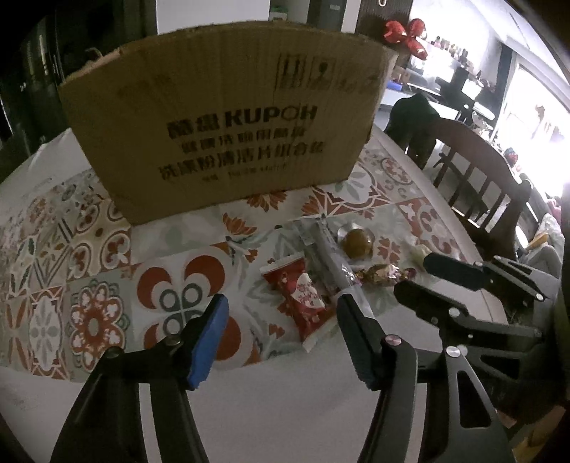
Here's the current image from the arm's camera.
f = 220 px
**Less than 10 cm between the lens and the red packet at (x=303, y=296)?
1) Yes
2) No**
2)

**the brown cardboard box at (x=227, y=118) vs the round brown sweet at (x=358, y=242), which is further away
1) the round brown sweet
2) the brown cardboard box**
1)

**Give the depth of the purple foil candy at (x=378, y=276) relative to the camera.
1) 15.6 cm
2) 6.2 cm
3) 9.8 cm
4) 24.8 cm**
1)

**Compute the depth of the spot at (x=198, y=244) in camera coordinates.
1) 34.7 cm
2) 17.4 cm
3) 8.8 cm
4) 69.2 cm**
2)

**How much distance separates the camera from the spot at (x=393, y=83)?
1) 460.5 cm
2) 156.6 cm
3) 321.4 cm
4) 224.4 cm**
2)

**Which is at a greater distance from the camera, the spot at (x=125, y=355) or the spot at (x=303, y=387)?
1) the spot at (x=125, y=355)
2) the spot at (x=303, y=387)**
2)

**The brown cardboard box at (x=227, y=118) is how far from the red packet at (x=303, y=296)?
1) 25.1 cm
2) 12.6 cm**
2)

**Compared with the spot at (x=319, y=145), is the spot at (x=298, y=217) closer to the camera?
1) No
2) Yes**
1)

